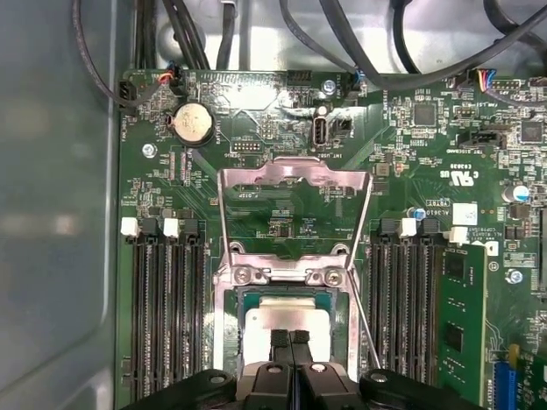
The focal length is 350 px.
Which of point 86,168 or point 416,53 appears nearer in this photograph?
point 86,168

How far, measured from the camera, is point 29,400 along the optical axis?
120mm

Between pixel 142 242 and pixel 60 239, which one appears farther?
pixel 142 242

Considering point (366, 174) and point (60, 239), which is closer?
point (60, 239)

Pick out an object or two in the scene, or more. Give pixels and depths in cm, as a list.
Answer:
- cpu cover (295,175): 17.7 cm
- green memory module (458,321): 16.2 cm

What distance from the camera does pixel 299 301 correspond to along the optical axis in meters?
0.175

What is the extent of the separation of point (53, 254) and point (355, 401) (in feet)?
0.395

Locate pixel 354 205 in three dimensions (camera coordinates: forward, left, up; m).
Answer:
(0.184, -0.043, 0.000)

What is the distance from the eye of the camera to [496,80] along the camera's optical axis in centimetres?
18.7

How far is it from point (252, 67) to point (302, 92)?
0.037 m

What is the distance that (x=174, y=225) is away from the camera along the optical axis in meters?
0.165

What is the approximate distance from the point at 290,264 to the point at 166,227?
64 millimetres

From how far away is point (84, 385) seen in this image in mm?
156

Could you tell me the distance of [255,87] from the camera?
18.6 cm

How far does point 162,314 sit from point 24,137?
0.104 meters

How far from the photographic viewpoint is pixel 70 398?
145 mm

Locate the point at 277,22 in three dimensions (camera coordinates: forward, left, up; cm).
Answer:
(20.1, -0.2, 10.5)

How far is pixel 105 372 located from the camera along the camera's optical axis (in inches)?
6.88
